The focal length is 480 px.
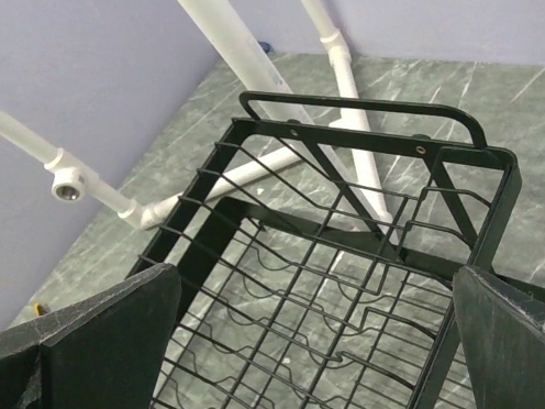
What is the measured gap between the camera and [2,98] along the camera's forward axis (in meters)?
0.77

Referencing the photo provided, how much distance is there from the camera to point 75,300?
2.541ft

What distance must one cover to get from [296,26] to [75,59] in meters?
0.36

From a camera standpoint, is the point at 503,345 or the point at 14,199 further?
the point at 14,199

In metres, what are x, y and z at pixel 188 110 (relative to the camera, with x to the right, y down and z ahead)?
(-0.153, -0.175, 0.924)

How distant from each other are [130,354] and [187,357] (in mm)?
494

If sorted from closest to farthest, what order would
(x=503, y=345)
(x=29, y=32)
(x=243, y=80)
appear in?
(x=503, y=345) < (x=243, y=80) < (x=29, y=32)

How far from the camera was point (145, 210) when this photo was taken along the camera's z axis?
754 millimetres

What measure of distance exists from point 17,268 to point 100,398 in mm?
832

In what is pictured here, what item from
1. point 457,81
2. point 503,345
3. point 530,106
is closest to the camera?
point 503,345

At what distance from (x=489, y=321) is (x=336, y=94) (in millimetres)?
646

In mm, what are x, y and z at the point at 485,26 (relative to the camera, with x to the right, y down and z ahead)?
(264, -221, 565)

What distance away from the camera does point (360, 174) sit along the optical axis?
57.3 centimetres

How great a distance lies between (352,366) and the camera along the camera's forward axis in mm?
466

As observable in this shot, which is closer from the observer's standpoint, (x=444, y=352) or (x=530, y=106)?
(x=444, y=352)

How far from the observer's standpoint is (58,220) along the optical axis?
866 millimetres

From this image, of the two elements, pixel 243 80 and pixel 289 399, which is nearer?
pixel 243 80

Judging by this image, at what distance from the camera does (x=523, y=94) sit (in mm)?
537

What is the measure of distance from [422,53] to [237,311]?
1.436ft

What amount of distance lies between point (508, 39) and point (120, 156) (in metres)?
0.68

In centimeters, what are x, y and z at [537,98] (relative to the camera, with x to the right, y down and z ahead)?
(30.9, -12.4, 52.2)

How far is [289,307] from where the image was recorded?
54.7cm

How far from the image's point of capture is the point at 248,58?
12.83 inches
